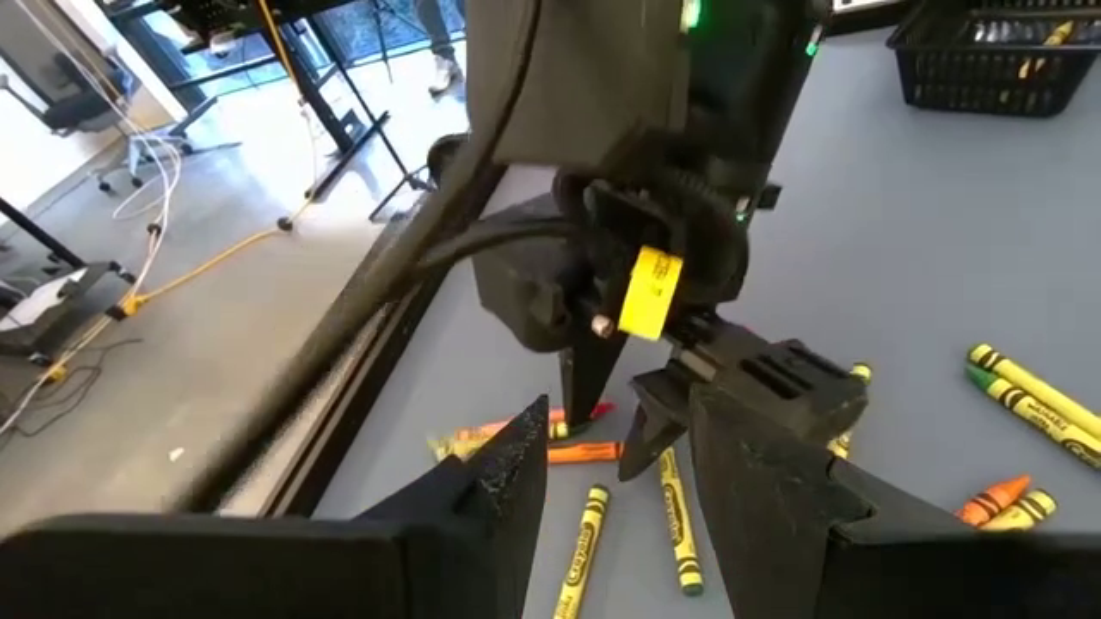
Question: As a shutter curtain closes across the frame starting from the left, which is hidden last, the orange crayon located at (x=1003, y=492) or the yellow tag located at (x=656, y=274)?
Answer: The orange crayon.

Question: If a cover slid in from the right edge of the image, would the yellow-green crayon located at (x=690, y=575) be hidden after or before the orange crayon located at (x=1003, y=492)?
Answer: After.

